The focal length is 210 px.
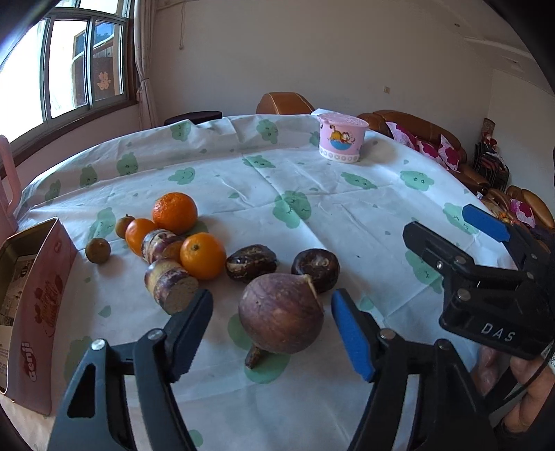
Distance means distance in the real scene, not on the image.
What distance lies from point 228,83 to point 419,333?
251.8 cm

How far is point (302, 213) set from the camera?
23.0 cm

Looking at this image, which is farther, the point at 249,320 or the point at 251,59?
the point at 251,59

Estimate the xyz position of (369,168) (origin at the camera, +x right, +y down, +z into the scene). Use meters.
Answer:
(0.186, -0.131, 0.358)

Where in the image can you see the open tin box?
(31,295)

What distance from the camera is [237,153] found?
37.1 cm

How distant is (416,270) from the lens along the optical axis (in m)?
0.173

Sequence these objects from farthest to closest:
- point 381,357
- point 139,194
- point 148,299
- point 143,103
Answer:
point 143,103
point 139,194
point 148,299
point 381,357

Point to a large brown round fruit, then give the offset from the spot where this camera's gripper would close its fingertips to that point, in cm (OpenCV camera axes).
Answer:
[281,314], offset (0.5, 0.1, -3.5)

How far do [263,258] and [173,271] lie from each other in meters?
0.062

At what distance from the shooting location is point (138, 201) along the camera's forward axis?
24.2 cm

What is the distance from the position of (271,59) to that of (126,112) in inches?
62.51

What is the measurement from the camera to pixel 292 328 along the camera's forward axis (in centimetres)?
9.4

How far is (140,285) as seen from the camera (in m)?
0.148

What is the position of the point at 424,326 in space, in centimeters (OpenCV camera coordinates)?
(12.3, 7.2, 12.7)

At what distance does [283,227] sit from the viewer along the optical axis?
0.211m

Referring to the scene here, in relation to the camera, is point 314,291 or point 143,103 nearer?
point 314,291

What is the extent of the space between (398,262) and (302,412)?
160 mm

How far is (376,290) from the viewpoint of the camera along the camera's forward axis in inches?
6.13
